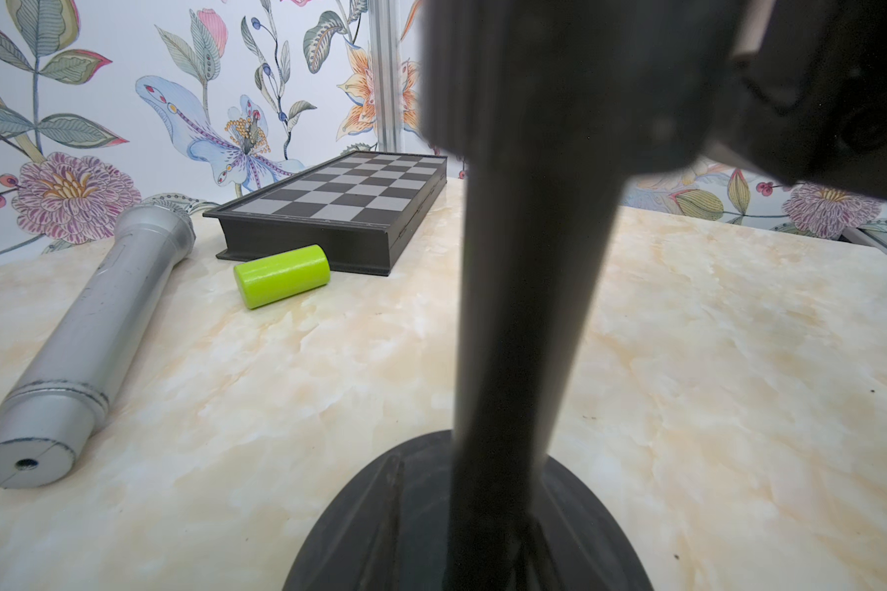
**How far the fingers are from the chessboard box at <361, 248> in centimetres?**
21.1 centimetres.

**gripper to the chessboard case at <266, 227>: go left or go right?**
Left.

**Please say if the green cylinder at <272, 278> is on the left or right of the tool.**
Left.

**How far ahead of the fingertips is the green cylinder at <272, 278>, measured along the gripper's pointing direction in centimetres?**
14.3 centimetres.

